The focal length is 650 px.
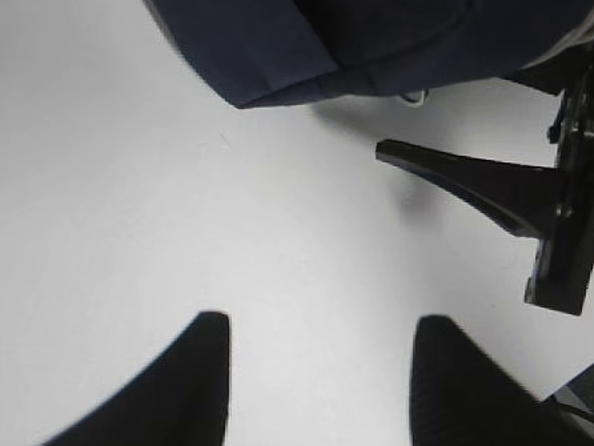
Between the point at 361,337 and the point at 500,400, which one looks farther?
the point at 361,337

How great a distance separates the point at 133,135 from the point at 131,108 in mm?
12

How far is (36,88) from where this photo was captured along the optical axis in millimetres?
299

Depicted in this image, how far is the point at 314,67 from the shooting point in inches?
7.88

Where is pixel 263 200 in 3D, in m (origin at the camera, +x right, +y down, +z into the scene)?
(-0.017, -0.012, 0.333)

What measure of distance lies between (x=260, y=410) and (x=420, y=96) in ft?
0.609

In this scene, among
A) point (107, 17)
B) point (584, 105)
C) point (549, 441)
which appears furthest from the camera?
point (107, 17)

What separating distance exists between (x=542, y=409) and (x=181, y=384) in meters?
0.048

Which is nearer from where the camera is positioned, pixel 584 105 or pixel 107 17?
pixel 584 105

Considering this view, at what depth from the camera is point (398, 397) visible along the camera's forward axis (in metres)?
0.368

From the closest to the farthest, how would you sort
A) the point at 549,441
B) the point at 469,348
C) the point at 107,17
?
the point at 549,441
the point at 469,348
the point at 107,17

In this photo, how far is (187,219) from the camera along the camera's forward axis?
324mm

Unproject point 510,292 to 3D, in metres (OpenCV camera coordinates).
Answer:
(0.124, 0.040, 0.378)

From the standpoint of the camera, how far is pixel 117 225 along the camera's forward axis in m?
0.316

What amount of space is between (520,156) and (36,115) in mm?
254

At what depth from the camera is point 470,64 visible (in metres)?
0.153

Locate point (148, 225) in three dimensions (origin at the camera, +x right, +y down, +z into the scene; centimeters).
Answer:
(-7.2, 0.1, 32.0)

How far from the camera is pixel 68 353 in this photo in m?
0.318

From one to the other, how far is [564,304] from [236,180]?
0.165 meters

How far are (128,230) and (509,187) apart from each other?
178 millimetres

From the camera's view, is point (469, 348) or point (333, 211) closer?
point (469, 348)

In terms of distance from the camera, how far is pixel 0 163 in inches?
11.78

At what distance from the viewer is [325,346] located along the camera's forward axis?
0.352 m
